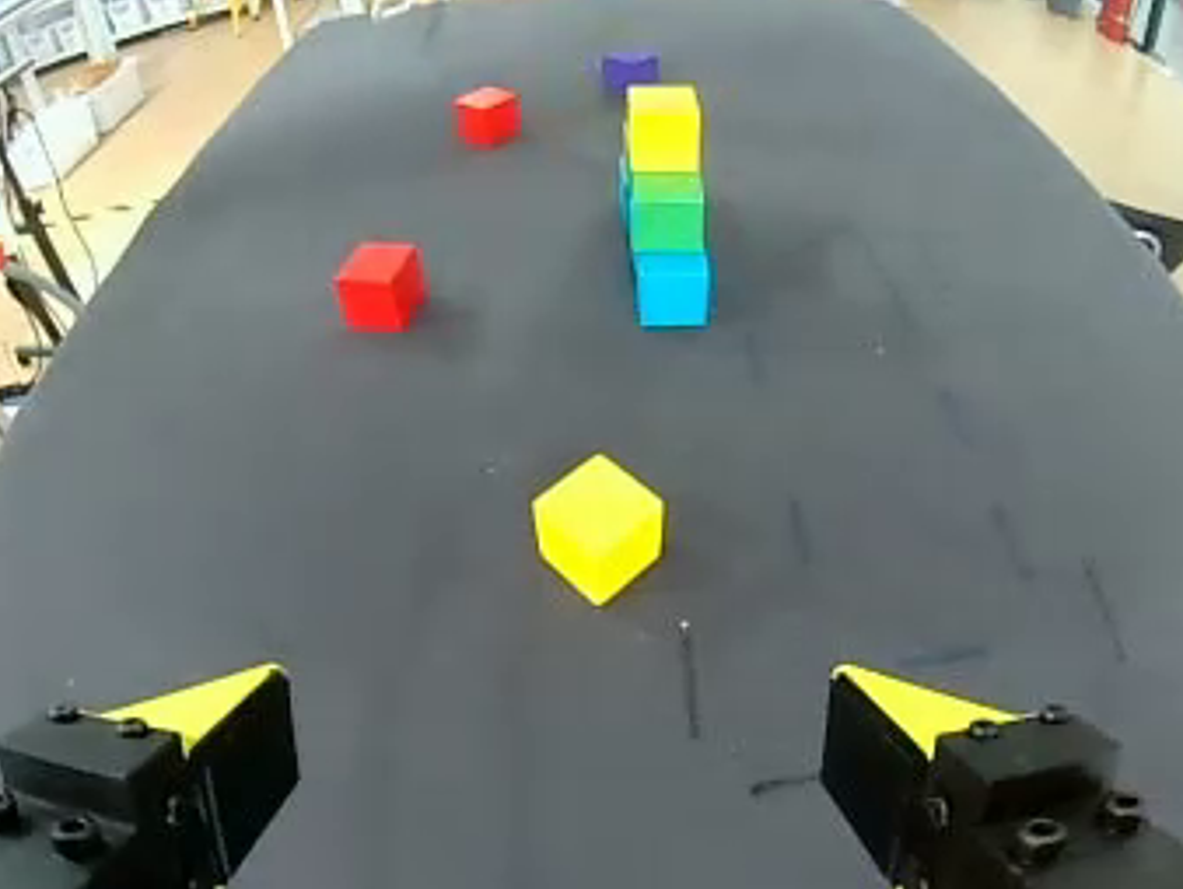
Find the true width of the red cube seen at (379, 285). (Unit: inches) Approximately 1.6 inches.
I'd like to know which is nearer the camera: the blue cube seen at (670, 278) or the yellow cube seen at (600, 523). The yellow cube.
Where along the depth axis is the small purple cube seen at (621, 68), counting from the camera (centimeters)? About 49.9 centimeters.
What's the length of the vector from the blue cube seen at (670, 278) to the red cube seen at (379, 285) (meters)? 0.129 meters or so.
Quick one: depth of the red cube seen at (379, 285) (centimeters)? Somewhere near 32.0 centimeters.
